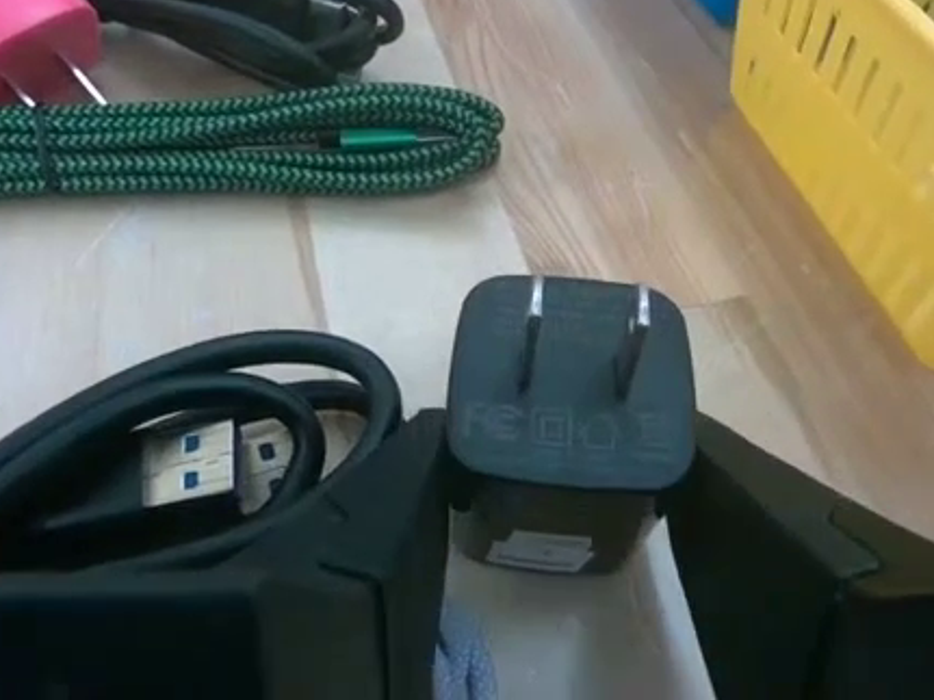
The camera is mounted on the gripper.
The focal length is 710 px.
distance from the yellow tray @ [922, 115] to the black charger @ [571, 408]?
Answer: 91mm
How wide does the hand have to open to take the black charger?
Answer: 32mm
